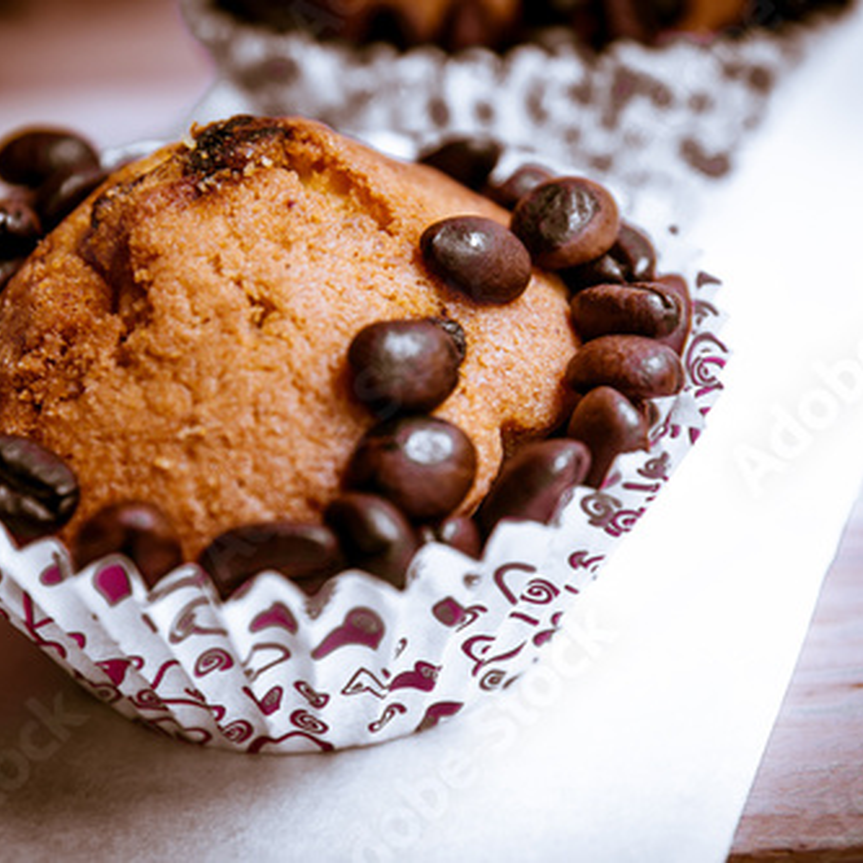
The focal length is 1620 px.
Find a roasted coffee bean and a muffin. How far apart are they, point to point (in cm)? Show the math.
Roasted coffee bean: at (273, 555), depth ≈ 11.8 cm
Muffin: at (276, 421), depth ≈ 12.7 cm
Gap in the image plane ≈ 1.0 cm
Depth gap = 12.7 - 11.8 = 0.9 cm
Distance = sqrt(gap in the image plane^2 + depth gap^2) = sqrt(1.0^2 + 0.9^2) = 1.3 cm
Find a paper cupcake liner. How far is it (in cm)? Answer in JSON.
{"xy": [270, 623], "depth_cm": 12.0}
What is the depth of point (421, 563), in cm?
11.6
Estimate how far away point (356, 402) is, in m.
0.13
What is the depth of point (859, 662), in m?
0.14
